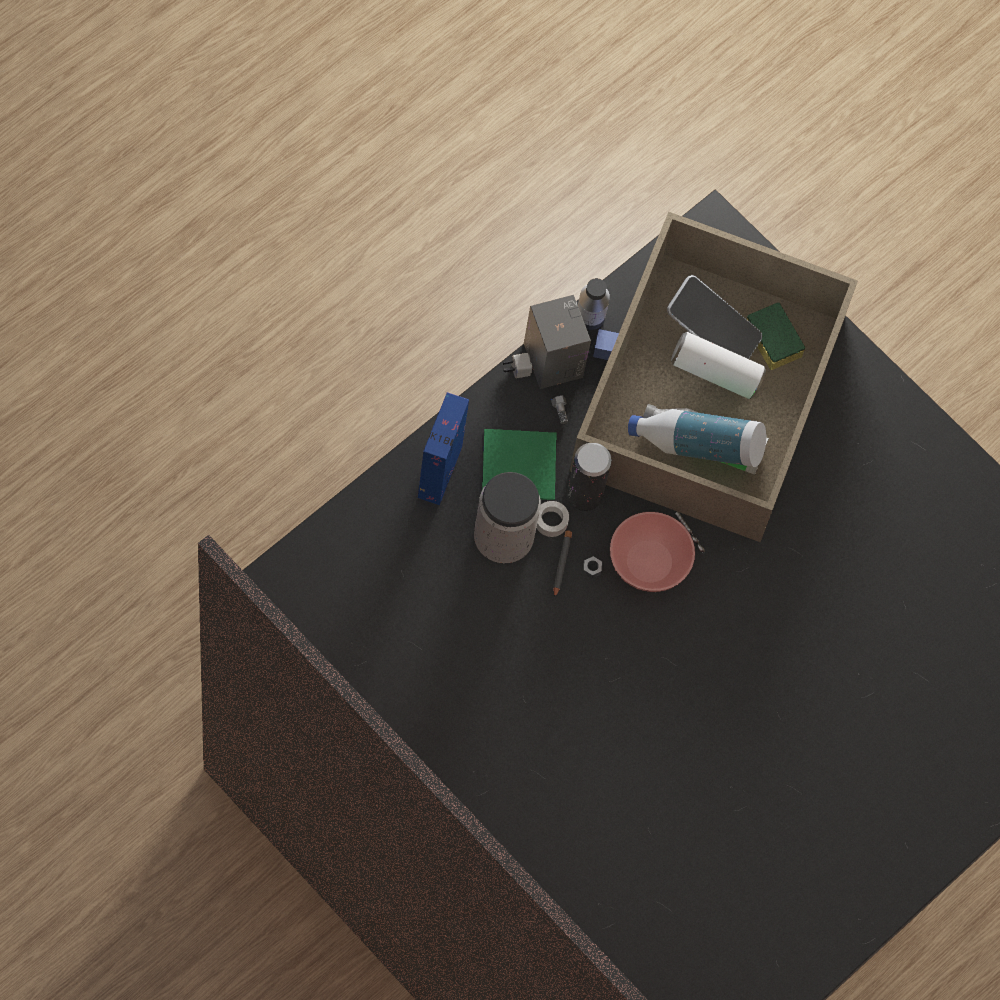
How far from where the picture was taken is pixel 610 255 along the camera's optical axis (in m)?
6.086

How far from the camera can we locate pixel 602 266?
6.076 m

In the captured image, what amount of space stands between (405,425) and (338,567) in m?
0.978

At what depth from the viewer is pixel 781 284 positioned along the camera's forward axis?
5.162 m

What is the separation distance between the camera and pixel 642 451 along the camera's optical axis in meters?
5.082

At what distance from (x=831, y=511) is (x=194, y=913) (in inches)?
50.30

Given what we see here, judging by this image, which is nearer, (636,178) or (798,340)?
(798,340)

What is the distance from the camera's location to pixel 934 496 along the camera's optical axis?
5090mm

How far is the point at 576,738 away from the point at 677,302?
2.209 ft

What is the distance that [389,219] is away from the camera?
19.957 feet

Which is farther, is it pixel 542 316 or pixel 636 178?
pixel 636 178

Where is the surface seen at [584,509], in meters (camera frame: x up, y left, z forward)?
(-0.014, -0.124, 5.032)

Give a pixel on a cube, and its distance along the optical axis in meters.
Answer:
(605,344), 5.116 meters

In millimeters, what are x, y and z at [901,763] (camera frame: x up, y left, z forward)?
(-378, -575, 4920)

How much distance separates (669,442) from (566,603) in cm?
27.7

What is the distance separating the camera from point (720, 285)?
520.1cm

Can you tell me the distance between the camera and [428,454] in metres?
4.880

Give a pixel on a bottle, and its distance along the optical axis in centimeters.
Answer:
[703,436], 495.7 centimeters
